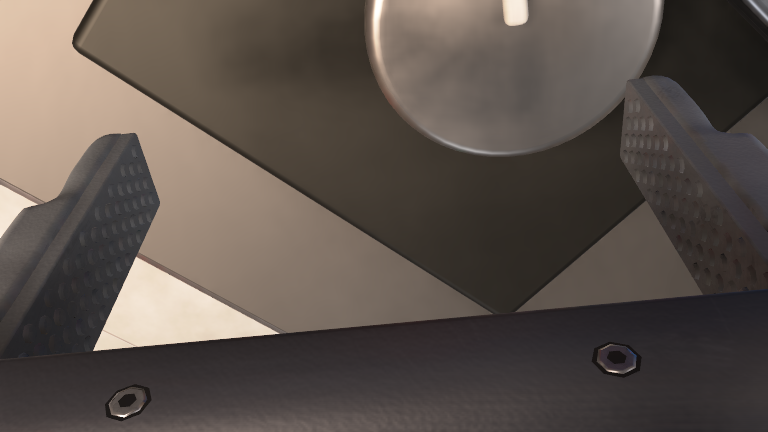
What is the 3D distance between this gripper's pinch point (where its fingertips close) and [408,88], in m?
0.028

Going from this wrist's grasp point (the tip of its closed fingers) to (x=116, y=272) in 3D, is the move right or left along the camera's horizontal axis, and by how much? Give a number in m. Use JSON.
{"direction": "left", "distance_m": 0.054}

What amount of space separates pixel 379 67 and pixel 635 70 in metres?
0.067

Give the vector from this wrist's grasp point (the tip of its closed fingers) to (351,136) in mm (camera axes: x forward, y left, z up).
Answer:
(60, 10, 9)

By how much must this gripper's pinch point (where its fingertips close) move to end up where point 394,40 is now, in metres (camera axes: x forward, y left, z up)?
(0.014, -0.003, 0.028)

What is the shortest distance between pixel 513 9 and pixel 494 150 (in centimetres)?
4.1

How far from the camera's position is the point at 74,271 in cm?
12.5

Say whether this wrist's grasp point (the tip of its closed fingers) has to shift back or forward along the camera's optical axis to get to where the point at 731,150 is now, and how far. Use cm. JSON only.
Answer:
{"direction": "back", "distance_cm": 3.9}

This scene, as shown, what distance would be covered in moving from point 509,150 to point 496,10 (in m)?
0.040

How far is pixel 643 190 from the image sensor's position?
0.494 ft

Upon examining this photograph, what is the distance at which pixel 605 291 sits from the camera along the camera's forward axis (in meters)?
0.269

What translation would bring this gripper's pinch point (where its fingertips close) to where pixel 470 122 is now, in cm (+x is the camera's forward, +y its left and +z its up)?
(2.7, -2.4, 0.9)

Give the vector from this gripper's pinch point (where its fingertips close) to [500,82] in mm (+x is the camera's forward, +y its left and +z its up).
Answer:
(21, -31, 18)

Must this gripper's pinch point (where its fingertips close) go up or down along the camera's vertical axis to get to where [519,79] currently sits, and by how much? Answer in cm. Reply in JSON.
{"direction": "up", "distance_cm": 1.9}

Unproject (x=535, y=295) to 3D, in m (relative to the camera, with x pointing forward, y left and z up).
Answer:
(0.270, -0.058, -0.031)

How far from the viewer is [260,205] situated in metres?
0.244

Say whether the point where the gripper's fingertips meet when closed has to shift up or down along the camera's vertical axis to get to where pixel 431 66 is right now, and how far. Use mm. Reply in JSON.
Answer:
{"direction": "up", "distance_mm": 22}

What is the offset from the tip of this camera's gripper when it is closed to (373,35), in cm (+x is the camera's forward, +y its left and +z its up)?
(1.3, 0.2, 2.9)

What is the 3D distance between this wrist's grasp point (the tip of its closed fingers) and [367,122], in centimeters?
5.9

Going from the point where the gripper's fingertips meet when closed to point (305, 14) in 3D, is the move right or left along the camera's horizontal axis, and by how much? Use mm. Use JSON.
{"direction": "left", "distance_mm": 22}
